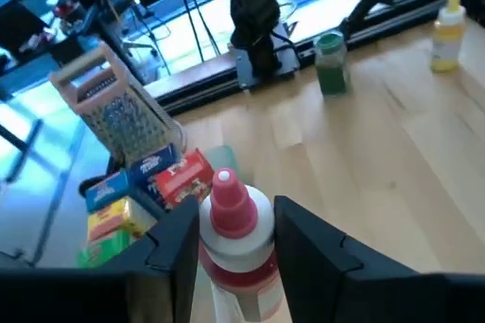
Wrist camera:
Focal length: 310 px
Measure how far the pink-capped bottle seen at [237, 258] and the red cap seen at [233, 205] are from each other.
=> 1.9cm
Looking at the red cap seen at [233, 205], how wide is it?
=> 1.4cm
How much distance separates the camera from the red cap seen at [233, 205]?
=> 9.3cm
